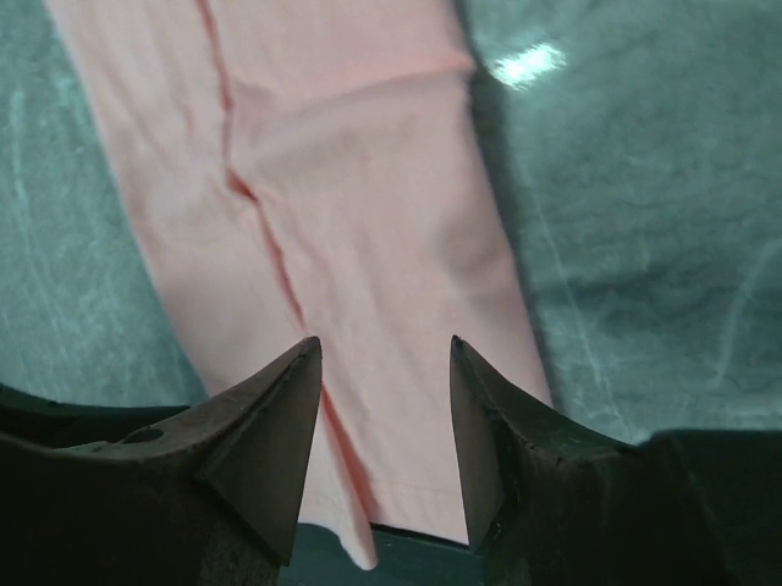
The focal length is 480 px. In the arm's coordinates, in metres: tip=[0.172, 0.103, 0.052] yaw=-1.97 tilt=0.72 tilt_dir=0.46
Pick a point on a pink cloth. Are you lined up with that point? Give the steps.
Pink cloth: pixel (288, 141)
Going straight down, the gripper lands at: (456, 296)
Error right in the image ≈ -0.079 m
Error up in the image ≈ 0.053 m
Image right, in the arm's axes = (cos(yaw), sin(yaw)) = (cos(-1.97), sin(-1.97)) = (-0.389, -0.921)
Image up, in the arm's axes = (-sin(yaw), cos(yaw)) = (0.921, -0.389)
Move = error right × image right + error up × image up = -0.079 × (-0.389, -0.921) + 0.053 × (0.921, -0.389) = (0.080, 0.052) m
Target = tip + move = (0.172, 0.103) + (0.080, 0.052) = (0.252, 0.155) m
Length of the move = √(0.080² + 0.052²) = 0.095 m
Lined up (within 0.02 m)? 0.095 ≥ 0.02, so no
